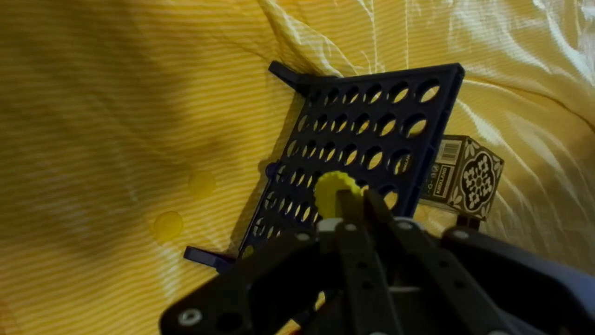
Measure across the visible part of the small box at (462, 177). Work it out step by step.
Physical size ≈ 11.8 cm
Edges: (452, 211), (473, 140)
Size in pixels = √((473 - 452)² + (211 - 140)²) = 74 px
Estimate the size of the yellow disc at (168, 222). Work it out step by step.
Physical size ≈ 3.5 cm
Edges: (168, 211), (168, 240)
Size in pixels = 240 - 211 = 29 px
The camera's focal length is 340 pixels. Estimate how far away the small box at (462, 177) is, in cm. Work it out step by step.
Depth = focal length × physical size / size in pixels = 340 × 11.8 / 74 = 54.2 cm
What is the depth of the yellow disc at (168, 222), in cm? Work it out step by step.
Depth = focal length × physical size / size in pixels = 340 × 3.5 / 29 = 41.0 cm
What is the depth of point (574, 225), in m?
1.069
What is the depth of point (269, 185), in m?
0.421
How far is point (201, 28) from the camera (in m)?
0.370
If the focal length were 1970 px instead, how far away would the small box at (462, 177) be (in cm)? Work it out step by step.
Depth = focal length × physical size / size in pixels = 1970 × 11.8 / 74 = 314.1 cm
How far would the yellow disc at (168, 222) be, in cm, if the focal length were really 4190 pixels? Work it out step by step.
Depth = focal length × physical size / size in pixels = 4190 × 3.5 / 29 = 505.7 cm
